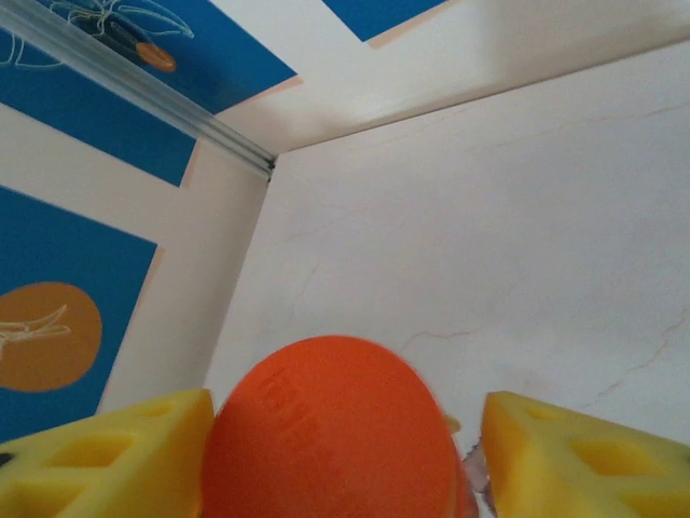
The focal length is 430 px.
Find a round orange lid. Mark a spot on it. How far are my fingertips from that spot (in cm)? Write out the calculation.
Where the fingertips would meet: pixel (348, 410), depth ≈ 9.4 cm
Round orange lid: pixel (331, 431), depth ≈ 7.9 cm
Ahead = object depth - fingertip depth = 7.9 - 9.4 = -1.5 cm
Right of the fingertips ≈ -0.3 cm
Down from the fingertips ≈ -0.1 cm
Total distance = sqrt(ahead^2 + right^2 + down^2) = sqrt((-1.5)^2 + (-0.3)^2 + (-0.1)^2) = 1.5 cm
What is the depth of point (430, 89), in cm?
54.1
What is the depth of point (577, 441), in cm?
6.8
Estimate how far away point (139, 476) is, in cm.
6.4
